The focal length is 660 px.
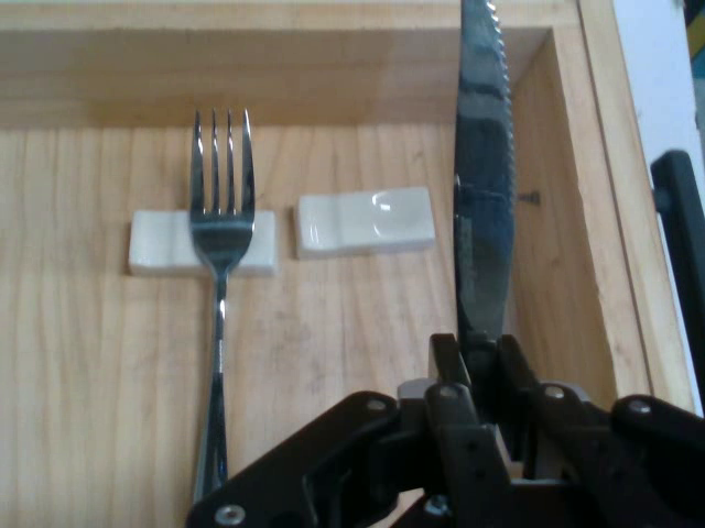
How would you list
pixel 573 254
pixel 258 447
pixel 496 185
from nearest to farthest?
pixel 496 185
pixel 573 254
pixel 258 447

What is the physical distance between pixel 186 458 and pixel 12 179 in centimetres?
18.6

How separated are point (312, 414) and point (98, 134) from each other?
0.205m

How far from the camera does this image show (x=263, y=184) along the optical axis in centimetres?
39.0

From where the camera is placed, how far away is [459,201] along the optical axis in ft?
0.566

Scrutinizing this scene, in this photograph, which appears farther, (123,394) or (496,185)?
(123,394)

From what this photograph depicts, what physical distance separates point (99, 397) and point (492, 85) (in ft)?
0.877

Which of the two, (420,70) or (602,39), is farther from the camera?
(420,70)

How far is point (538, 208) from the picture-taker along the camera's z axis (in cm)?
35.5

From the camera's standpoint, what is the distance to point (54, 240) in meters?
0.370

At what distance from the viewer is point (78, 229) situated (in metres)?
0.373

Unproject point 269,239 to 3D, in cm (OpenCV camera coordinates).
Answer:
(-4.6, -1.3, 36.1)

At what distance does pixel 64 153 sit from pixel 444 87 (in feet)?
0.724

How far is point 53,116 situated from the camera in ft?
1.246

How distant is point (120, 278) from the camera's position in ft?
1.198

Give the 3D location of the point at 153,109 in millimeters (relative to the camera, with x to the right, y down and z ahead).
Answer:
(-113, -87, 380)

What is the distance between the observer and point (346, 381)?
357mm

